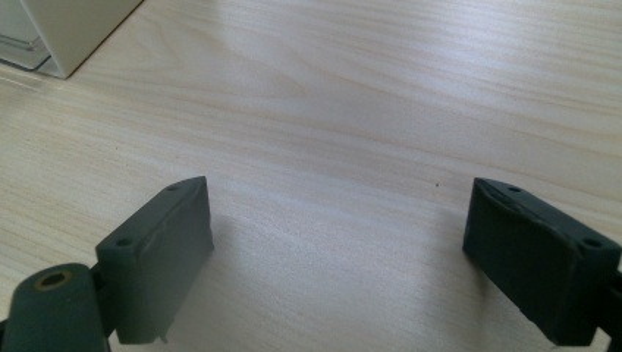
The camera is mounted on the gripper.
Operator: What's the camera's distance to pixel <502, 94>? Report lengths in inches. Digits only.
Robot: 5.4
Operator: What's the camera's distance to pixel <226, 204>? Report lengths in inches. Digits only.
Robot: 4.4
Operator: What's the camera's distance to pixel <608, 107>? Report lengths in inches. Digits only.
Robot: 5.3
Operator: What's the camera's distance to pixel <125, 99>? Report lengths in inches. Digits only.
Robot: 5.2
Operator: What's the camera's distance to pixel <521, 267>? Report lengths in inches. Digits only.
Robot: 2.8
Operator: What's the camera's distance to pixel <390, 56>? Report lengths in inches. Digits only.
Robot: 5.7
